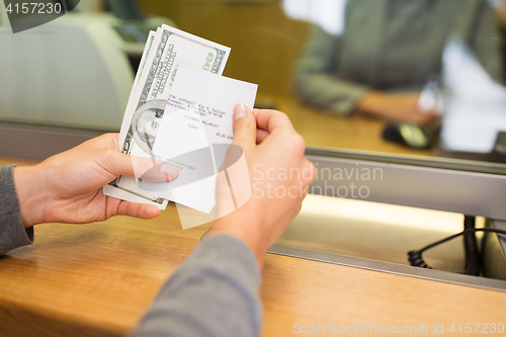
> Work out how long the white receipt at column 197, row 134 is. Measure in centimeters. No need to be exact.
11 centimeters
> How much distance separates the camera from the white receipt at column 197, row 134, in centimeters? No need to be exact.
34 centimeters
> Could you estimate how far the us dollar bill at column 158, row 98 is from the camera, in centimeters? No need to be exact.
35 centimeters
